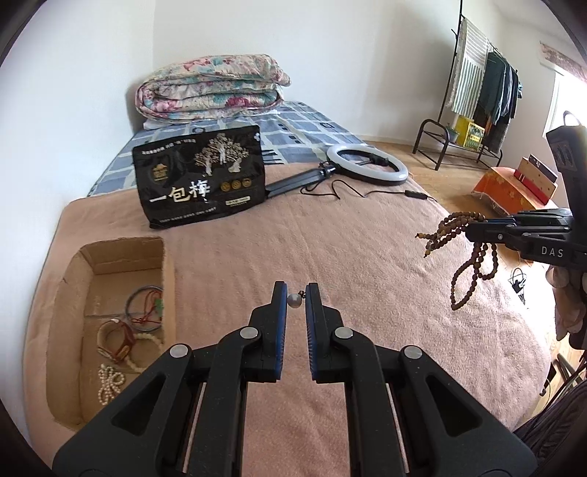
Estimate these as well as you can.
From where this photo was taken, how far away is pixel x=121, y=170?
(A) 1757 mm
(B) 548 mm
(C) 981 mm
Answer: B
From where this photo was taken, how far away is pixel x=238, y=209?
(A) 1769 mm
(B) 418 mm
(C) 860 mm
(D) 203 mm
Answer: B
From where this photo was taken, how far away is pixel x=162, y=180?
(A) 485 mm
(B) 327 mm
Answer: B
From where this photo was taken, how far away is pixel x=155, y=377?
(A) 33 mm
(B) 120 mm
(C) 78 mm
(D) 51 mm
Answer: D
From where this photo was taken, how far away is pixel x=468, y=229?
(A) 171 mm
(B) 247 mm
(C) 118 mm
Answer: A
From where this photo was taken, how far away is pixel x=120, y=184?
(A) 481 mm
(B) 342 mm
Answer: A
